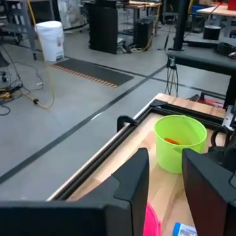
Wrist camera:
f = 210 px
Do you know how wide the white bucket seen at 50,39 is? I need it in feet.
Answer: approx. 1.3ft
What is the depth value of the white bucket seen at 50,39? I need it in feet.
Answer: approx. 12.0ft
